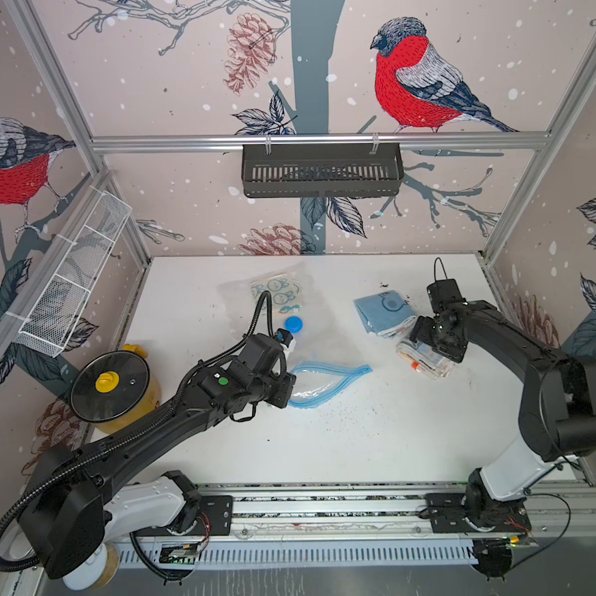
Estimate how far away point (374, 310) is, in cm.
106.9
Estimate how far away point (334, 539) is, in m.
0.723
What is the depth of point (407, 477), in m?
0.809
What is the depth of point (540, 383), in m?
0.471
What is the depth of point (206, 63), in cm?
83.3
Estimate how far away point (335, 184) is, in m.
1.064
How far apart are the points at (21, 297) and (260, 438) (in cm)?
57.3
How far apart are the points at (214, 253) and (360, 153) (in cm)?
59.3
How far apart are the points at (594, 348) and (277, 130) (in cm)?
91.5
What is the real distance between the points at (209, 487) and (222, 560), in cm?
14.4
